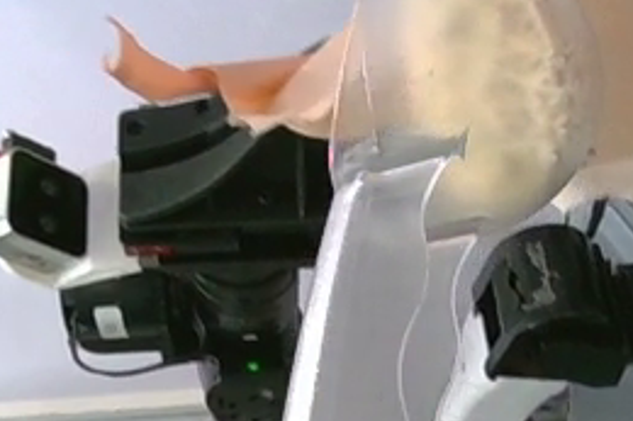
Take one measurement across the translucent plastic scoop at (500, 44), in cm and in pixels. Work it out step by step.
True size ~ 4.6 cm
Opposite edges: (354, 17), (601, 64)
Apparent size = sqrt((601 - 354)**2 + (64 - 17)**2) = 251 px
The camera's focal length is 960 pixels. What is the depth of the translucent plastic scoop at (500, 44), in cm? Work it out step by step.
Distance from the camera = focal length * true size / apparent size = 960 * 4.6 / 251 = 17.6 cm
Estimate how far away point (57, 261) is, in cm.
40.8
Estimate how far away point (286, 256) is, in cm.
41.5
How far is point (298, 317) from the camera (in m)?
0.521
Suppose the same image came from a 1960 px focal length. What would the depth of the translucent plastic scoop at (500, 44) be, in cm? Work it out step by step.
Distance from the camera = focal length * true size / apparent size = 1960 * 4.6 / 251 = 35.9 cm
